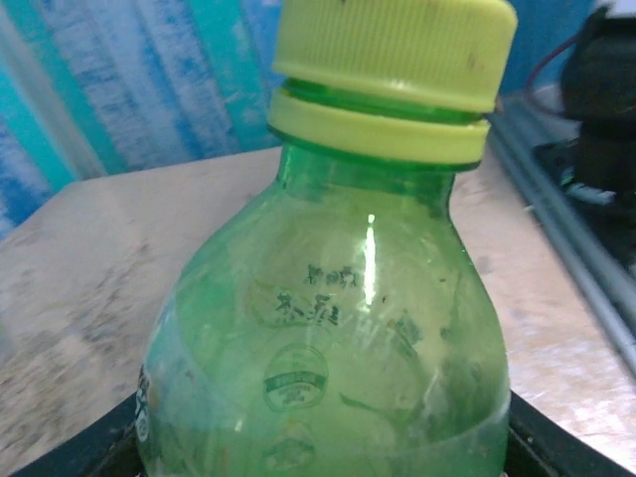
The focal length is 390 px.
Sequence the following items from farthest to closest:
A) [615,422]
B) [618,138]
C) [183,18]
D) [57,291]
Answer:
[183,18]
[57,291]
[618,138]
[615,422]

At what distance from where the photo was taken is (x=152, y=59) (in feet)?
2.068

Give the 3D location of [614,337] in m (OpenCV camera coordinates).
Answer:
(0.193, 0.065, 0.252)

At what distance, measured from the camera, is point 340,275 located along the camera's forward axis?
63mm

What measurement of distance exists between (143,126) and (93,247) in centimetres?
30.2

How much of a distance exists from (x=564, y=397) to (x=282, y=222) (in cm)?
24.1

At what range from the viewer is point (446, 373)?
62mm

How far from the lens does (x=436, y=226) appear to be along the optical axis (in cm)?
7.1

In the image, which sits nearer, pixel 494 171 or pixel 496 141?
pixel 494 171

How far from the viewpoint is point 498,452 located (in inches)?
2.50

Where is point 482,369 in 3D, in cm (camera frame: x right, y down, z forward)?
(2.7, 2.2, 6.5)

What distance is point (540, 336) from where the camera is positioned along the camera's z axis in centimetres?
26.4

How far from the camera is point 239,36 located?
595 millimetres

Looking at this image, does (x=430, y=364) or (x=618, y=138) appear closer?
(x=430, y=364)

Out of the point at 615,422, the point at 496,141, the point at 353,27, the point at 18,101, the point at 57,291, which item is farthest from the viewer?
the point at 18,101

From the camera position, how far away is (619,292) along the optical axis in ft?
0.916

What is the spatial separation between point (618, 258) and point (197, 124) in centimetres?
63.9

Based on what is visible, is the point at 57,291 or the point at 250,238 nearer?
the point at 250,238

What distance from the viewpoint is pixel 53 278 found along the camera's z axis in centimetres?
46.0

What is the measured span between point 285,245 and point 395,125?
2.6 centimetres

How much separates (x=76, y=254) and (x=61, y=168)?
317mm

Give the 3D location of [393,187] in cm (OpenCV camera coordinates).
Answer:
(1.3, -0.9, 6.7)

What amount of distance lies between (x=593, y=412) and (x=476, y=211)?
214 millimetres
